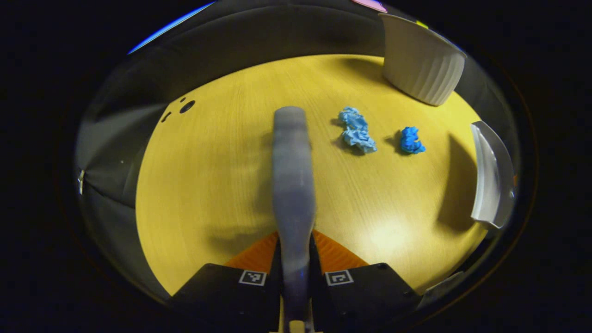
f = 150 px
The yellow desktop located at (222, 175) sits 19 cm from the camera.
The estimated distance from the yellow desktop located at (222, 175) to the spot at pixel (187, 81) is 35 cm.
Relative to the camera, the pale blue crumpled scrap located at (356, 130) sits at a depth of 18 cm.
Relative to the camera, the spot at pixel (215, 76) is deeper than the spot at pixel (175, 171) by 8 cm.
